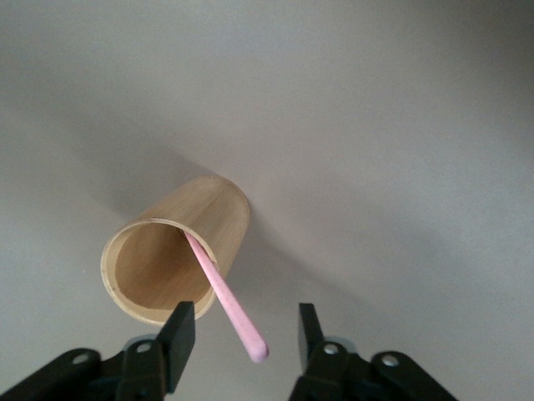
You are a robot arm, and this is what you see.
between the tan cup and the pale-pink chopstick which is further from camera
The tan cup is deeper.
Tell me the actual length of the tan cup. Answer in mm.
Somewhere around 138 mm.
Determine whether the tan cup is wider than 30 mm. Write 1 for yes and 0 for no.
1
